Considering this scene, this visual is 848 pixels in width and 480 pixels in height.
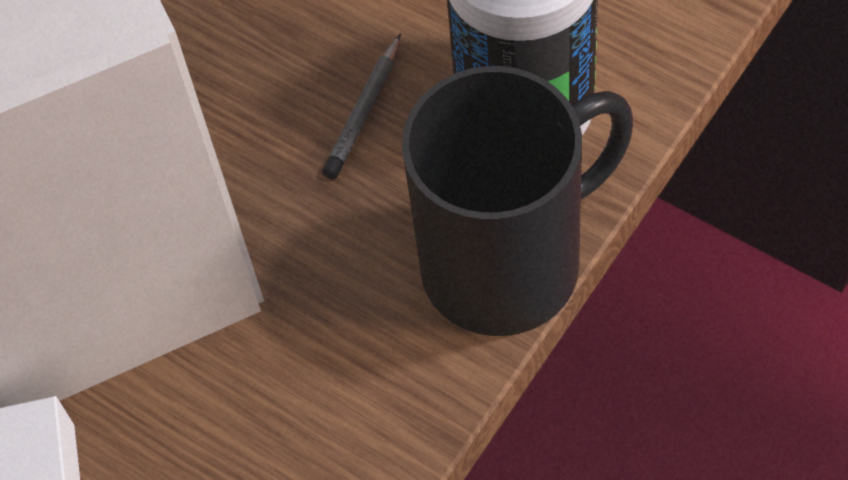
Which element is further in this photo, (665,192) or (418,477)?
(665,192)

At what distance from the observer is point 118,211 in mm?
702

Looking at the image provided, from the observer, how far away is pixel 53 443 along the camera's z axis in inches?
29.83

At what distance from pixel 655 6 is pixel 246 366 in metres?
0.284

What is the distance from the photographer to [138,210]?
2.323ft

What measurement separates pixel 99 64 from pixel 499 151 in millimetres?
233

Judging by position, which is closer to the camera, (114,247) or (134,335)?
(114,247)

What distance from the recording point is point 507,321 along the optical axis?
79.4 centimetres

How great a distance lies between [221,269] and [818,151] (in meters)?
0.913

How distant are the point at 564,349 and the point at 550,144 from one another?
97.0cm

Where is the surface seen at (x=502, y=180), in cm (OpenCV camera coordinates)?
(3.8, -2.8, 82.5)

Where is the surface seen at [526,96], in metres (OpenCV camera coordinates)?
(0.045, -0.063, 0.755)

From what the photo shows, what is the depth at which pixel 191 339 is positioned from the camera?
814mm

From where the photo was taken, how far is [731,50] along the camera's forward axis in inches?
34.47

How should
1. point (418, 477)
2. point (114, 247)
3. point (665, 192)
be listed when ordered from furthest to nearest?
1. point (665, 192)
2. point (418, 477)
3. point (114, 247)

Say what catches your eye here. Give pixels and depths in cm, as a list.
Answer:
- mug [502, 167]: 81.4 cm

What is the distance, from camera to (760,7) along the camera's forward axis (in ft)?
2.910

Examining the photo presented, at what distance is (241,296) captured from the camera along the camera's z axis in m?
0.802
